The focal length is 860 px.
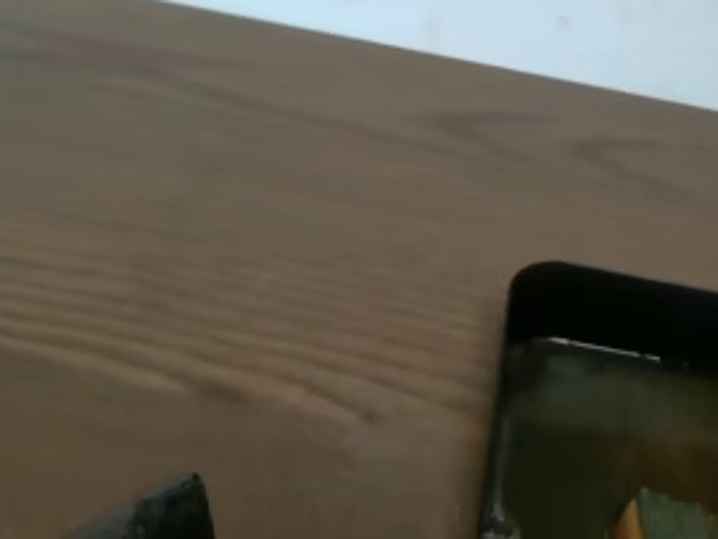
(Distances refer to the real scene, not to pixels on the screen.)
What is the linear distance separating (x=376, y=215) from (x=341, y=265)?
0.145 ft

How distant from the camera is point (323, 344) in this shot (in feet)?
1.167

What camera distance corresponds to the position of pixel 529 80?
0.572 metres

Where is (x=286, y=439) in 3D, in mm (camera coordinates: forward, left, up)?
(317, 23, -59)

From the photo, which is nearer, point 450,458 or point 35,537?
point 35,537

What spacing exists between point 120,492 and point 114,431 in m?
0.026

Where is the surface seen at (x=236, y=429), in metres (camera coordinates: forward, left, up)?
(0.319, 0.041, -0.055)

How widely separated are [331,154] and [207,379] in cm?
17.4

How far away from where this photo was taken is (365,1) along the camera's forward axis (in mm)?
578

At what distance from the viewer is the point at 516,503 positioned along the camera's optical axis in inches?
11.59

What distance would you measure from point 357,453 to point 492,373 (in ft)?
0.221

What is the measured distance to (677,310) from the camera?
33.4cm

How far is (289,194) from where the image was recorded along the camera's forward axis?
0.439 m

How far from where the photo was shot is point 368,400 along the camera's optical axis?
0.333 meters

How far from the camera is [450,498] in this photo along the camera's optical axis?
0.299 metres

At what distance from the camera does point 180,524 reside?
3.87 inches

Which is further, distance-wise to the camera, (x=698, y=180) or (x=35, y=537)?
(x=698, y=180)

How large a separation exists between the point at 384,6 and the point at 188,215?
0.778 ft

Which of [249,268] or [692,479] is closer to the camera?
[692,479]

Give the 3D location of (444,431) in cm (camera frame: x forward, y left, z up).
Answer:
(32.3, -3.3, -6.0)

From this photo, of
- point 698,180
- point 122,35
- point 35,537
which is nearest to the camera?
point 35,537

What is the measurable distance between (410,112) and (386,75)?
0.049 meters

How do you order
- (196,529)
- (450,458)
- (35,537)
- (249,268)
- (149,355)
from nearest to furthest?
(196,529) < (35,537) < (450,458) < (149,355) < (249,268)
